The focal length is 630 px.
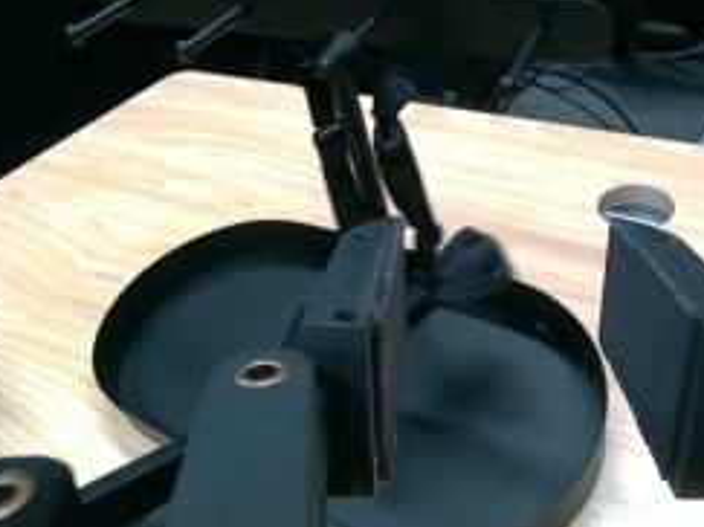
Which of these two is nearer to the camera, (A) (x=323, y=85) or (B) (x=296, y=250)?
(A) (x=323, y=85)

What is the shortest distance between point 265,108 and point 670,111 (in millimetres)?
1314

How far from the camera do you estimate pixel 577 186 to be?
1.396 ft

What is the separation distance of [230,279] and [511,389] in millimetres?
209

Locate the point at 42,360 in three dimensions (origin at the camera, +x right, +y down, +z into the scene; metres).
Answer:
(-0.190, 0.060, 0.429)

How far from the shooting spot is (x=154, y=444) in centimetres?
35.5

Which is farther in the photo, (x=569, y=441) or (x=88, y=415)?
(x=88, y=415)

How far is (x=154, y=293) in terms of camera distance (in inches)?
16.91

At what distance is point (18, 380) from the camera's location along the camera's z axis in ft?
1.379

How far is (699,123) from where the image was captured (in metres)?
1.472

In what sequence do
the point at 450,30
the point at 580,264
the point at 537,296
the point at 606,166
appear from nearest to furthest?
the point at 450,30 < the point at 537,296 < the point at 580,264 < the point at 606,166

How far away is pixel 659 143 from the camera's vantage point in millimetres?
438

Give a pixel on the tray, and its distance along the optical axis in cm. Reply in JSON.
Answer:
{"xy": [201, 293], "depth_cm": 43.5}

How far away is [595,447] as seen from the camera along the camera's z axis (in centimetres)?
25.3

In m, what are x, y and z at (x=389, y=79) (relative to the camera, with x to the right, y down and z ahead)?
(0.015, -0.071, 0.243)

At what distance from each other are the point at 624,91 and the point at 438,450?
163.1 centimetres

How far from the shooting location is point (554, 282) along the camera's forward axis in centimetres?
36.5

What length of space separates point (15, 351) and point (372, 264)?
0.416 meters
